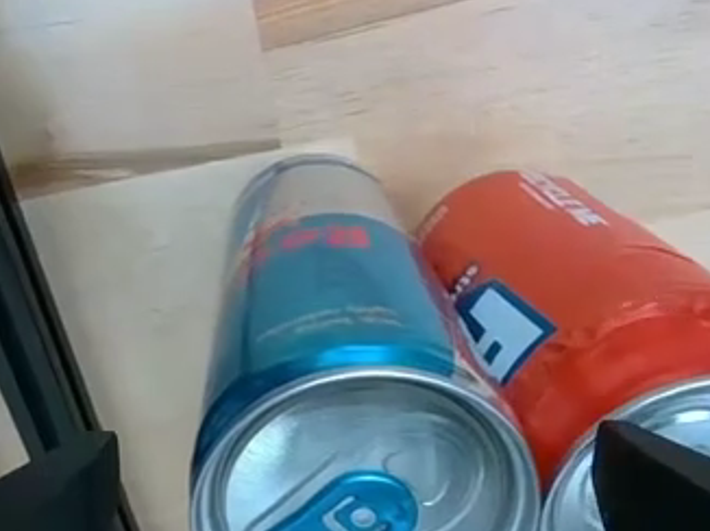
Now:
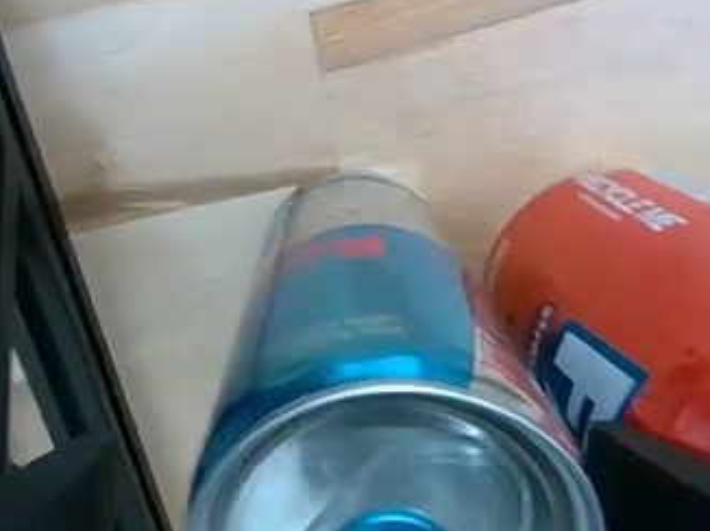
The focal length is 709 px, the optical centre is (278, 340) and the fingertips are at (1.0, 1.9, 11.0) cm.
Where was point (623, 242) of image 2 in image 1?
[554, 227]
